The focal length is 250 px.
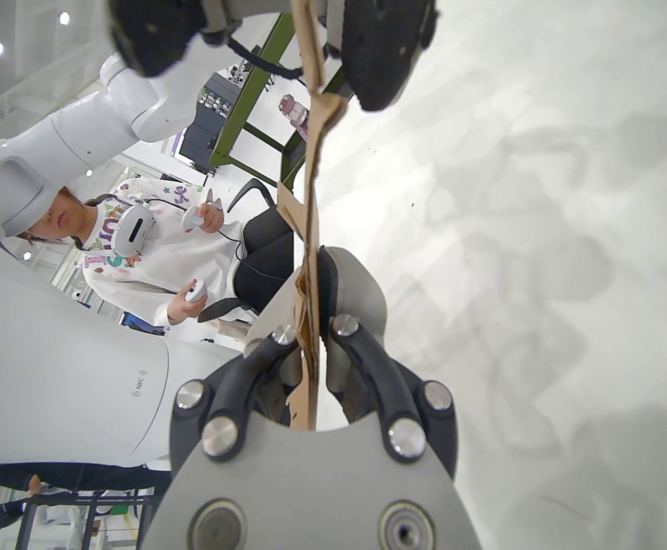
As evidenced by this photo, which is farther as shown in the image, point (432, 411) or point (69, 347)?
point (69, 347)

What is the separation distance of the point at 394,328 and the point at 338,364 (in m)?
0.202

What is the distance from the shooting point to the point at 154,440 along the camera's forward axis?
36.7cm

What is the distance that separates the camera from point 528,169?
204mm

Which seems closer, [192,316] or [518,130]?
[518,130]

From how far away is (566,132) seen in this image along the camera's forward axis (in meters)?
0.185

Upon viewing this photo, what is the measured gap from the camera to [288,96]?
3.229 feet

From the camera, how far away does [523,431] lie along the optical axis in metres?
0.155

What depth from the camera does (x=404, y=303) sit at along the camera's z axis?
269 millimetres

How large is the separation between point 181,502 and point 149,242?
0.902m

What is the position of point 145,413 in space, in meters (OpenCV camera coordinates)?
(-0.281, 0.236, 0.358)

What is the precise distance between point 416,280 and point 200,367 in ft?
1.384

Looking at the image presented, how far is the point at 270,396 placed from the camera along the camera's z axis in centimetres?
7.5

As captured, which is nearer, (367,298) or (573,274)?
(367,298)

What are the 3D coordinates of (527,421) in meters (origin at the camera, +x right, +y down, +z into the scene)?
(0.135, 0.109, 0.156)

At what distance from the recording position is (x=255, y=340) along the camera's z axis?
0.292ft

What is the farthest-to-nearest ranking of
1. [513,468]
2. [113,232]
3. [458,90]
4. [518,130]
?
1. [113,232]
2. [458,90]
3. [518,130]
4. [513,468]

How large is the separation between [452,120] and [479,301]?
0.715 feet

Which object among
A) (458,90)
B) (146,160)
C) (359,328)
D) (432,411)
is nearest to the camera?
(432,411)

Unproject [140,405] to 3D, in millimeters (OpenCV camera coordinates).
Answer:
(-285, 222, 356)

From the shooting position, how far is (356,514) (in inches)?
1.80

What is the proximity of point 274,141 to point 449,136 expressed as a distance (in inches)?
46.83

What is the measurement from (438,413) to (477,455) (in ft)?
0.563
